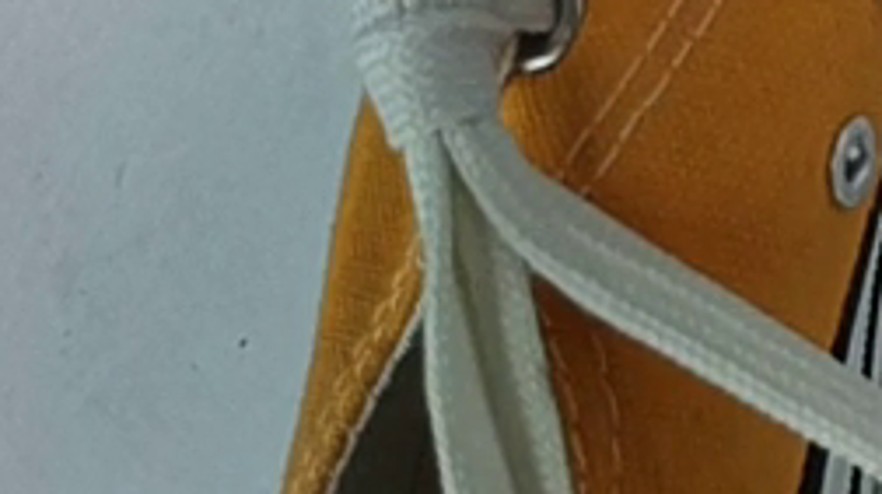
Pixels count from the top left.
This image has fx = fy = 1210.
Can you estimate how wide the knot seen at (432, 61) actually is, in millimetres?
12 mm

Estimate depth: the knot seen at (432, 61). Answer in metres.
0.090 m

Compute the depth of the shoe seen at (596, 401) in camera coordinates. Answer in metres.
0.099 m

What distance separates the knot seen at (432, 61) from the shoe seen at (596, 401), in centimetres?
3.0 cm

